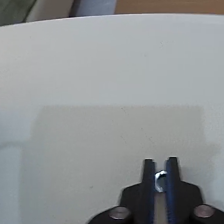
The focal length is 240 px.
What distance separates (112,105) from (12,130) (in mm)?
76

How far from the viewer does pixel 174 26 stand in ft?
0.536

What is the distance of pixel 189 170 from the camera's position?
124 millimetres

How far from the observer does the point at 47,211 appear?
134mm

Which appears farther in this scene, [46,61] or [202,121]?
[46,61]

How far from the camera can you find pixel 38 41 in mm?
187

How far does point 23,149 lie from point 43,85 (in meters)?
0.048

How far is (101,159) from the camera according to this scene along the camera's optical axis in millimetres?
139

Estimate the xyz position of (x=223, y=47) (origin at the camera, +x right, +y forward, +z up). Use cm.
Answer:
(7.7, 14.8, 4.6)

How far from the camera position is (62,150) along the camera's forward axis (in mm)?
146

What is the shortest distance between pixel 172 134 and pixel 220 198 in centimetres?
4.6

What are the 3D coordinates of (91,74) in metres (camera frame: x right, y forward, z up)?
(-0.014, 0.162, 0.026)

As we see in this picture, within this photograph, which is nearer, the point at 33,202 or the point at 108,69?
the point at 33,202

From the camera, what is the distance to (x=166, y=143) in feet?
0.437

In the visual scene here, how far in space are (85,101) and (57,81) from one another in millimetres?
29

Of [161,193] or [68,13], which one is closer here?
[161,193]

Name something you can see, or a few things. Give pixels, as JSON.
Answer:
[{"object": "ring", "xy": [160, 177]}]

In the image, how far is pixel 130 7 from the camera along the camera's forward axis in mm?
776
